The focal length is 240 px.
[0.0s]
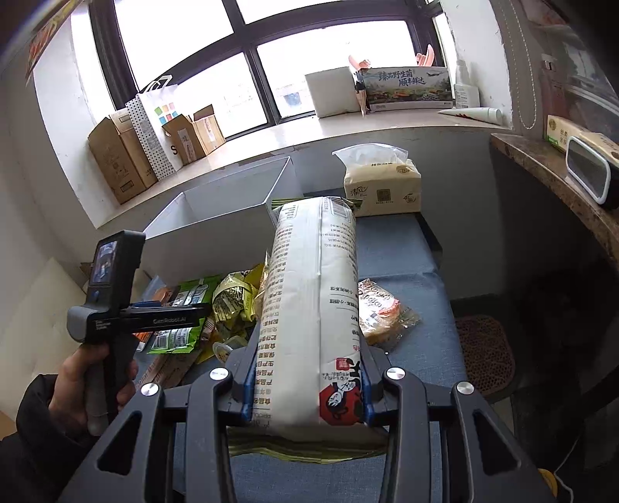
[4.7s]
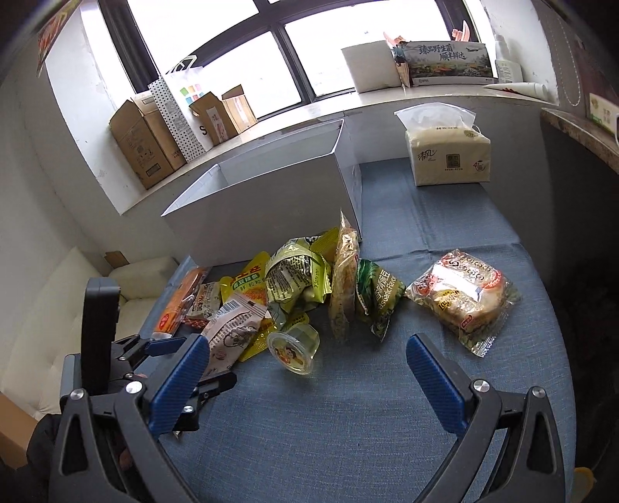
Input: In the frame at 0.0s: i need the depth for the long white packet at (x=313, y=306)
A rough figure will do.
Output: The camera sees the long white packet at (x=313, y=306) at a depth of 95 mm.
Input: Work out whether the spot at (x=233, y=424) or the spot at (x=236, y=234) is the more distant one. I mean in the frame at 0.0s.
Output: Ranking the spot at (x=233, y=424) and the spot at (x=236, y=234) by depth, the farther comes out as the spot at (x=236, y=234).
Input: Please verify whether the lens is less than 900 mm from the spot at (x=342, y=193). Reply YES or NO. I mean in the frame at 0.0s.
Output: YES
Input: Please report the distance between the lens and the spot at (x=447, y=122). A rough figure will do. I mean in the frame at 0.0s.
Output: Measured from the camera, the spot at (x=447, y=122) is 408 mm away.
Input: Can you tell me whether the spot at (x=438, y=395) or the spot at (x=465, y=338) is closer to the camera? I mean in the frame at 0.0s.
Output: Between the spot at (x=438, y=395) and the spot at (x=465, y=338), the one more in the foreground is the spot at (x=438, y=395).
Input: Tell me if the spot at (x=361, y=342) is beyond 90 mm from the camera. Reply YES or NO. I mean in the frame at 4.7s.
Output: YES
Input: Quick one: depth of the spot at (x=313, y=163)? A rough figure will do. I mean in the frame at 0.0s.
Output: As far as I can tell, the spot at (x=313, y=163) is 501 mm from the camera.
